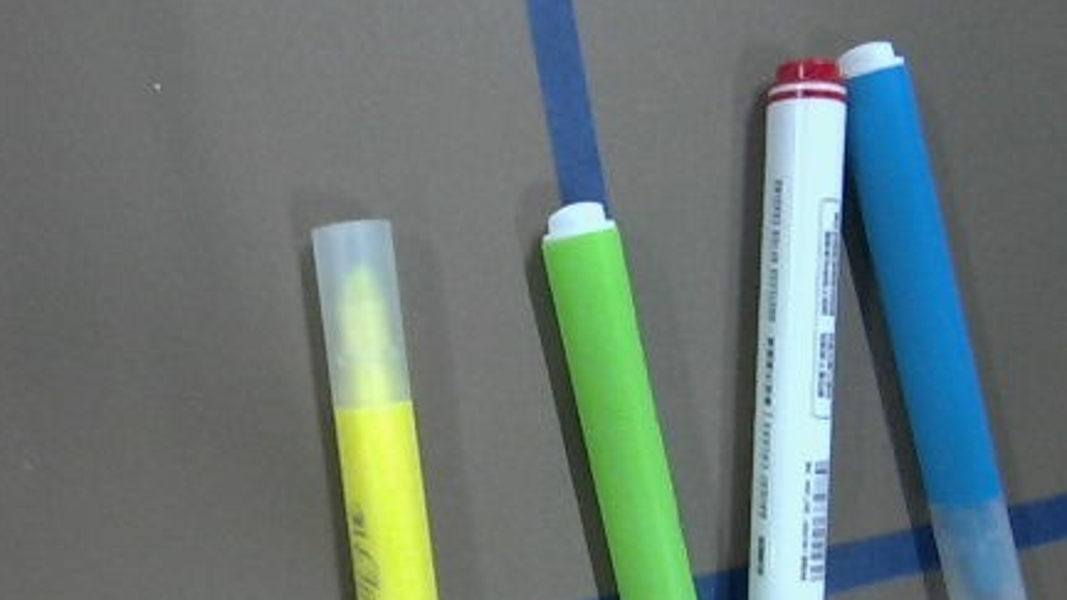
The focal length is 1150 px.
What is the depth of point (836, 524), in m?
0.247
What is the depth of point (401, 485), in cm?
21.5
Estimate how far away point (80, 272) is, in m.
0.218
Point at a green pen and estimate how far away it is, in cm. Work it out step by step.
Location: (581, 248)
Opposite edges: (608, 545), (681, 529)
Apparent size = sqrt((681 - 608)^2 + (545 - 529)^2) = 75 px
Physical size: about 1.5 cm
Depth = focal length * physical size / apparent size = 1150 * 1.5 / 75 = 23.0 cm
